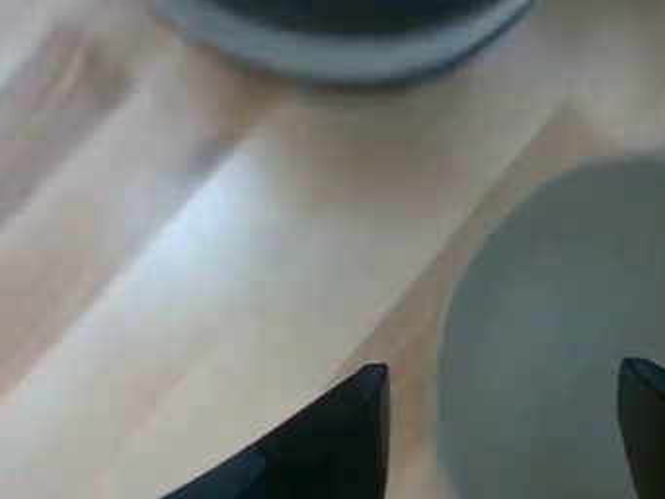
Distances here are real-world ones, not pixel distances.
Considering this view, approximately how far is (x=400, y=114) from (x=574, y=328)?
116mm

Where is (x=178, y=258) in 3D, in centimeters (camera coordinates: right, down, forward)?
(-5.8, 0.4, 25.9)

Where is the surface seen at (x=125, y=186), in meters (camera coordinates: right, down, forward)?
(-0.078, -0.024, 0.262)

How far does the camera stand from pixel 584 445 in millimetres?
249

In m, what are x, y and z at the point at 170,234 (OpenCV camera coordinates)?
(-0.061, -0.005, 0.260)

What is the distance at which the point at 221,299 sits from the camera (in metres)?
0.257

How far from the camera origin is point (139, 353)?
255 millimetres

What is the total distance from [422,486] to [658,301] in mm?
129

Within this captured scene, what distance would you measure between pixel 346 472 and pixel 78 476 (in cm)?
20.6

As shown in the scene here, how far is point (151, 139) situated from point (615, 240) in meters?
0.195

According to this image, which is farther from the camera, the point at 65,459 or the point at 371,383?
the point at 65,459

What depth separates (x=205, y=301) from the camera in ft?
0.843

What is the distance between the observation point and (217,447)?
9.87 inches

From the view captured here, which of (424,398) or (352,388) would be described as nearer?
(352,388)

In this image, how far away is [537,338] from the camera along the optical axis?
10.02 inches

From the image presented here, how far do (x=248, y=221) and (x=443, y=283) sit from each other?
8.2 centimetres

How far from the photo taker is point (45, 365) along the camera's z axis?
0.836 feet

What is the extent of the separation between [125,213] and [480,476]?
0.174 m

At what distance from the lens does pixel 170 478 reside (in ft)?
0.819

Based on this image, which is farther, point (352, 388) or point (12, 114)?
point (12, 114)

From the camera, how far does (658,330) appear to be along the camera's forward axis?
0.254 metres
